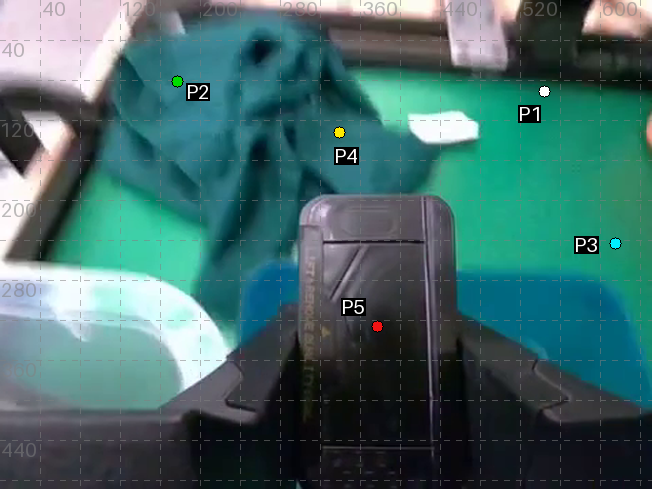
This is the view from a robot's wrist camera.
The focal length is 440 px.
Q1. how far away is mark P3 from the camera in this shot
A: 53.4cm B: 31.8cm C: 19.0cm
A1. B

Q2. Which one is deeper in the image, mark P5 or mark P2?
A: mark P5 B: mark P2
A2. B

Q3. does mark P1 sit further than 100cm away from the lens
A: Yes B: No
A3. B

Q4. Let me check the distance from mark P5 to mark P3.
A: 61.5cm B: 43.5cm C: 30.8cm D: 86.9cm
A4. C

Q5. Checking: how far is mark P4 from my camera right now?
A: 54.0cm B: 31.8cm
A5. B

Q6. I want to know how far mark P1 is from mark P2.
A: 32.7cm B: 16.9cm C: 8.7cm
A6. A

